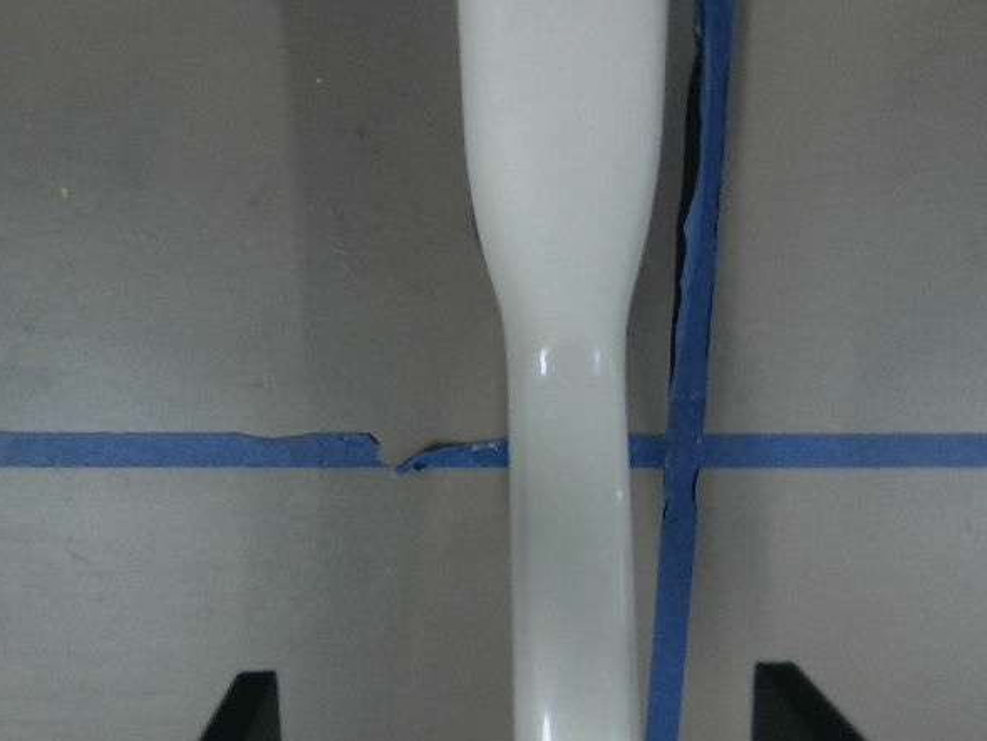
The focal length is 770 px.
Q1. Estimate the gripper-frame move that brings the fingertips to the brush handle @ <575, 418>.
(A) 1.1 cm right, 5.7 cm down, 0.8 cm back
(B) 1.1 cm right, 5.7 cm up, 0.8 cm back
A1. B

